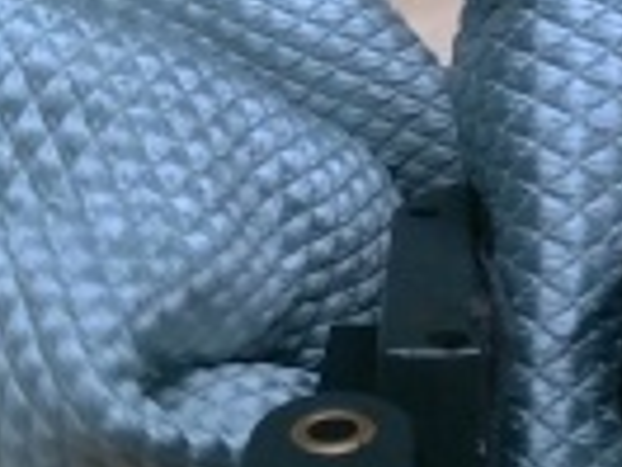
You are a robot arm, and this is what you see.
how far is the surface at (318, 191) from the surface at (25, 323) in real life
About 0.034 m.
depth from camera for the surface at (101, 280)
About 0.095 m.
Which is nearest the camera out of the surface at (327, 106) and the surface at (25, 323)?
The surface at (25, 323).
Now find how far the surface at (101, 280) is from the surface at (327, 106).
About 0.037 m.
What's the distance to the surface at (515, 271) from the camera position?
About 0.094 m.
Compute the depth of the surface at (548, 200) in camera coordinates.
About 0.094 m.
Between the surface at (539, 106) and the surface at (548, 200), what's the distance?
About 0.011 m.
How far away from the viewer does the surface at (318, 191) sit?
About 0.112 m.
